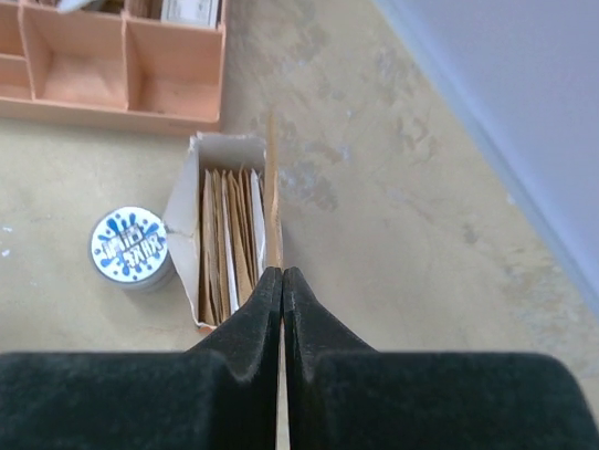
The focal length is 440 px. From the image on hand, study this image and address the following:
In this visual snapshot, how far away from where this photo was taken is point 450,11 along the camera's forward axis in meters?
0.476

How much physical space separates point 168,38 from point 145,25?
0.022 m

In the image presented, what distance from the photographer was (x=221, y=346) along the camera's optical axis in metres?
0.081

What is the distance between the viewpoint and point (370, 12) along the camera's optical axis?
511 millimetres

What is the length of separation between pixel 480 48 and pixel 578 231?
0.226 m

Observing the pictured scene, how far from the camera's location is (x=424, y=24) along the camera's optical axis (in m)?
0.513

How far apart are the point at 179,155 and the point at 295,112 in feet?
0.429

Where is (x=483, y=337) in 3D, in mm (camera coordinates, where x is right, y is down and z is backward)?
(189, 116, -449)

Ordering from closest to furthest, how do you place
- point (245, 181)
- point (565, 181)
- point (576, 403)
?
1. point (576, 403)
2. point (245, 181)
3. point (565, 181)

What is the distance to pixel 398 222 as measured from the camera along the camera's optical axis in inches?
18.08

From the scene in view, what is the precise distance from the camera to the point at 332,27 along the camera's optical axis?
49.7cm

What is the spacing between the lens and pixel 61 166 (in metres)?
0.406

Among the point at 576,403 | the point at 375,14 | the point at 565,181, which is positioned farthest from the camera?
the point at 375,14

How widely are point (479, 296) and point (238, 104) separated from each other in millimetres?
323

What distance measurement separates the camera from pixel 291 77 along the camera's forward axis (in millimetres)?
473

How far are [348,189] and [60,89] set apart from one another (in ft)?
0.968

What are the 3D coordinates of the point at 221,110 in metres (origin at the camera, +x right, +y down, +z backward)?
(-0.075, -0.110, -0.413)

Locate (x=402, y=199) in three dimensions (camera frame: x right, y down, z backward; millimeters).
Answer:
(110, -27, -466)

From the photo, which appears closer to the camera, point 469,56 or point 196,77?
point 196,77

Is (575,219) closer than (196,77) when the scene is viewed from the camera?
No

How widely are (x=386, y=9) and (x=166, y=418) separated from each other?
56.8 cm

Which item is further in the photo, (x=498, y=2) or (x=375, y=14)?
(x=375, y=14)

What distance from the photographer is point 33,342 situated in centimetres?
36.9
